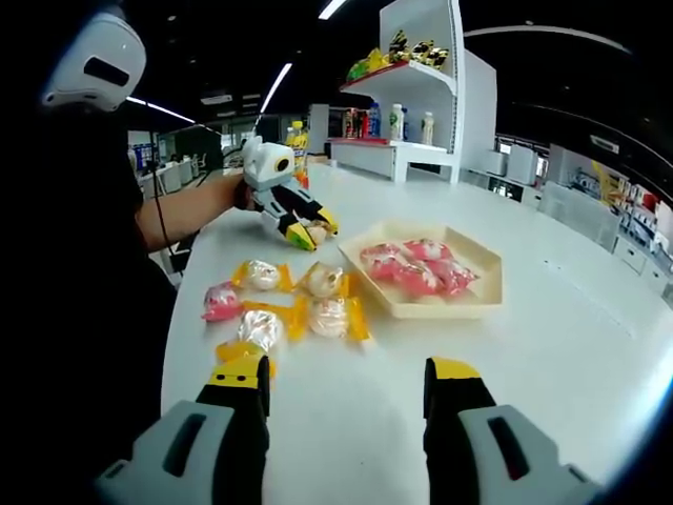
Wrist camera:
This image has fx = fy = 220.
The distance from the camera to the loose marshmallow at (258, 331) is 16.1 cm.
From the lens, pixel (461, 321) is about 19.7 cm away.
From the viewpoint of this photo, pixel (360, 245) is 28.7 cm away.
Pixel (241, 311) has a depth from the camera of 19.2 cm.
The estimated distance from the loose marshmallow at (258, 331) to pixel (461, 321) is 19.1 cm.
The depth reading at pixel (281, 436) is 10.2 cm.
